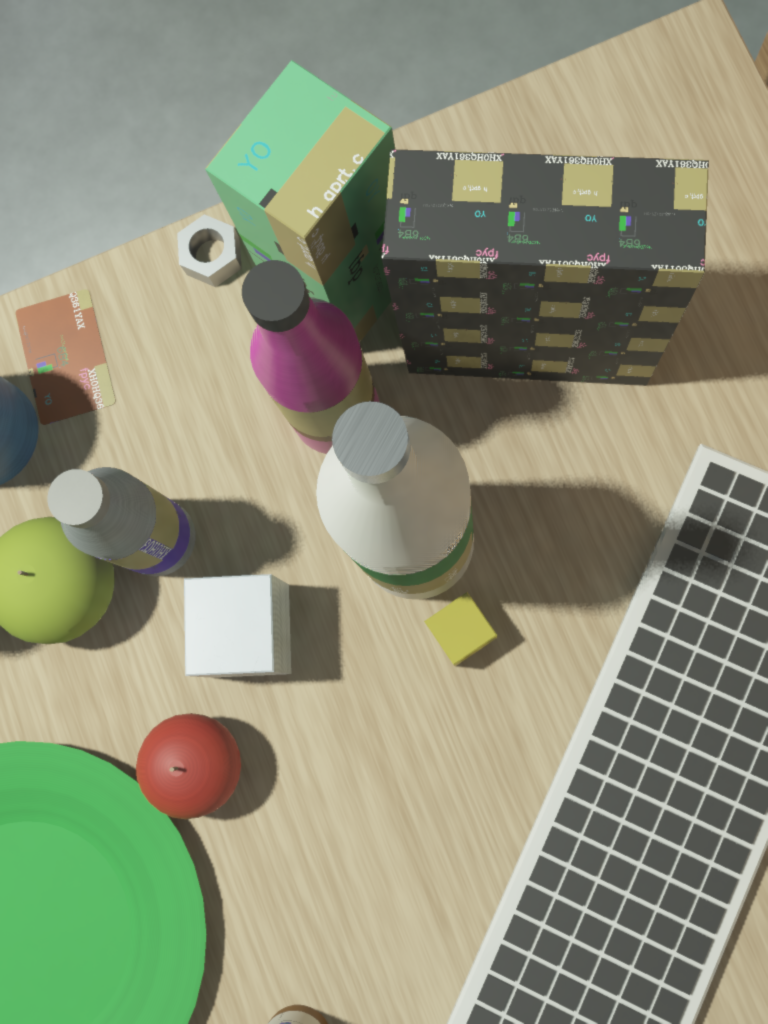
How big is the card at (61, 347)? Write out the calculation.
Actual span ≈ 8.5 cm
Edges: (50, 299), (78, 414)
Apparent span = sqrt((78 - 50)^2 + (414 - 299)^2) = 118 px
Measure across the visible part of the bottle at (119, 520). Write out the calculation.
Actual span ≈ 5.0 cm
Edges: (101, 558), (140, 480)
Apparent span = sqrt((140 - 101)^2 + (558 - 480)^2) = 87 px
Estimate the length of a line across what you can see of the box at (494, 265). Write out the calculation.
Actual span ≈ 15.6 cm
Edges: (382, 261), (703, 273)
Apparent span = sqrt((703 - 382)^2 + (273 - 261)^2) = 321 px
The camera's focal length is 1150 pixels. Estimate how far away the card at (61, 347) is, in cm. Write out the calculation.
Distance from the camera = focal length * actual span / apparent span = 1150 * 8.5 / 118 = 82.8 cm
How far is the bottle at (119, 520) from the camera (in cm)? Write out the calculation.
Distance from the camera = focal length * actual span / apparent span = 1150 * 5.0 / 87 = 66.1 cm
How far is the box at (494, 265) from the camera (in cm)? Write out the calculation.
Distance from the camera = focal length * actual span / apparent span = 1150 * 15.6 / 321 = 55.9 cm
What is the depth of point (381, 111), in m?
1.684
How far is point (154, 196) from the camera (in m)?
1.694
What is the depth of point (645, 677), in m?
0.707
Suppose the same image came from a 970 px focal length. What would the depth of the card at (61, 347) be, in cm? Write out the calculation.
Distance from the camera = focal length * actual span / apparent span = 970 * 8.5 / 118 = 69.9 cm
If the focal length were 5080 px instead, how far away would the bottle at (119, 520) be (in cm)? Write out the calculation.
Distance from the camera = focal length * actual span / apparent span = 5080 * 5.0 / 87 = 292.0 cm
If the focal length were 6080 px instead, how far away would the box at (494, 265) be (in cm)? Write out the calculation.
Distance from the camera = focal length * actual span / apparent span = 6080 * 15.6 / 321 = 295.5 cm
